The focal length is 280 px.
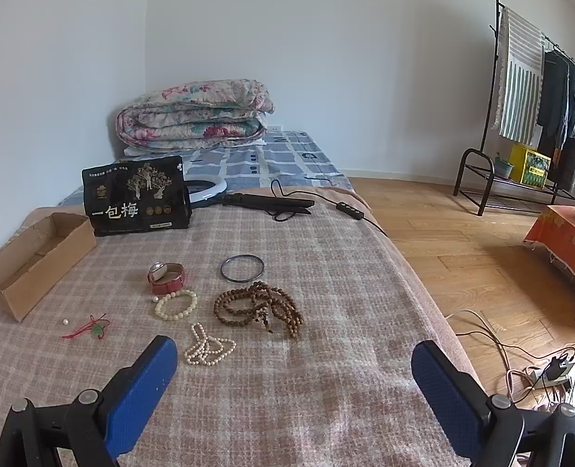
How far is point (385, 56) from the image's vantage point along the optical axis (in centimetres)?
151.3

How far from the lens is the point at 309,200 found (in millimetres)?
636

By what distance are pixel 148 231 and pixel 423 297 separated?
1.771 feet

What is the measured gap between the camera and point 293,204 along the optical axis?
63.0cm

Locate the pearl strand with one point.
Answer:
[207, 350]

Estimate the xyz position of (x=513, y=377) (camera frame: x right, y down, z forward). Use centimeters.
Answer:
(66.3, 40.4, 54.5)

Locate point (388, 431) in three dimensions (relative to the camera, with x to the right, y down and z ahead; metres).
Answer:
(0.103, 0.197, 0.221)

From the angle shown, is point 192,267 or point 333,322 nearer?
point 333,322

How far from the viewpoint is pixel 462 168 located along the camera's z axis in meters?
1.679

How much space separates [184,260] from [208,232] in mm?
100

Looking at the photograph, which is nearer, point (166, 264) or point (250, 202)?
point (166, 264)

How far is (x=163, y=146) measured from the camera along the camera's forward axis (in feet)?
3.971

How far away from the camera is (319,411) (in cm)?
24.3

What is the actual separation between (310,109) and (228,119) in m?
0.663

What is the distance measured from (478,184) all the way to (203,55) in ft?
7.220

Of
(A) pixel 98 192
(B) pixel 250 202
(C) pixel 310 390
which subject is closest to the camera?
(C) pixel 310 390

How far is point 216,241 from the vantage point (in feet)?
1.707

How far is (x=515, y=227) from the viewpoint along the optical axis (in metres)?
1.427
